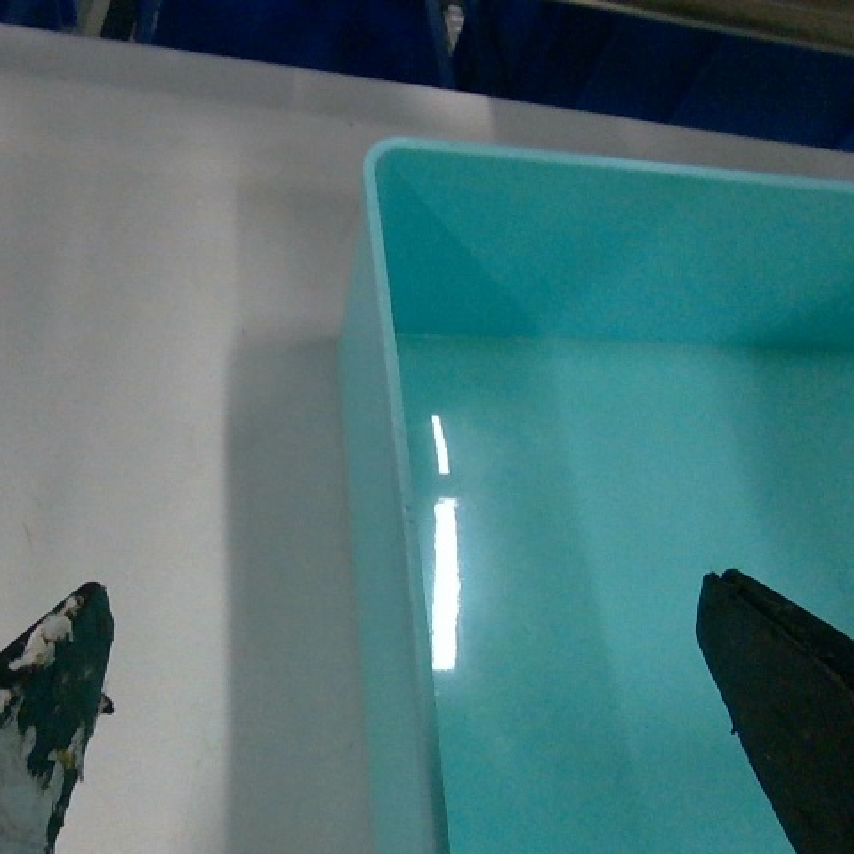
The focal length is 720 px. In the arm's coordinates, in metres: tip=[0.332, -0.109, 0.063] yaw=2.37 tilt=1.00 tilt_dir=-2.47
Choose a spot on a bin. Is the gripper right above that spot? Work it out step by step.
Bin: pixel (620, 536)
Where the gripper would land: (296, 717)
Error right in the image ≈ 0.127 m
Error up in the image ≈ 0.065 m
Image right, in the arm's axes = (cos(yaw), sin(yaw)) = (cos(2.37), sin(2.37)) = (-0.717, 0.697)
Image up, in the arm's axes = (-sin(yaw), cos(yaw)) = (-0.697, -0.717)
Move = error right × image right + error up × image up = 0.127 × (-0.717, 0.697) + 0.065 × (-0.697, -0.717) = (-0.136, 0.042) m
Goal = tip + move = (0.332, -0.109) + (-0.136, 0.042) = (0.196, -0.067) m
Length of the move = √((-0.136)² + 0.042²) = 0.142 m
Lined up (within 0.02 m)? 0.142 ≥ 0.02, so no
